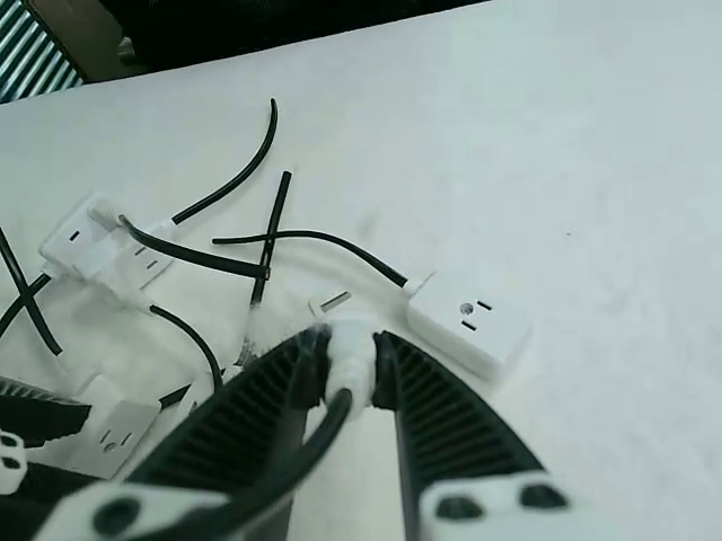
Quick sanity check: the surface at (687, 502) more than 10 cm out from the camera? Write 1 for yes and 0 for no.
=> 1
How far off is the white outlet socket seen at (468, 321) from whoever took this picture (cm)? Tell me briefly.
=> Close to 21.2 cm.
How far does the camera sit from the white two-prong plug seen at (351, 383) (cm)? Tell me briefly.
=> Roughly 11.3 cm from the viewpoint.
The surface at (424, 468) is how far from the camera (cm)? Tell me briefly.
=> 8.6 cm from the camera.
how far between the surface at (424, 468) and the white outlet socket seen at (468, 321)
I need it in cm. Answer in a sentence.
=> That's roughly 13.1 cm.
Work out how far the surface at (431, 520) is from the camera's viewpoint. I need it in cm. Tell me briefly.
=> About 7.1 cm from the camera.
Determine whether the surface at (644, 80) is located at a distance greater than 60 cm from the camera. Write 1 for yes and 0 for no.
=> 0
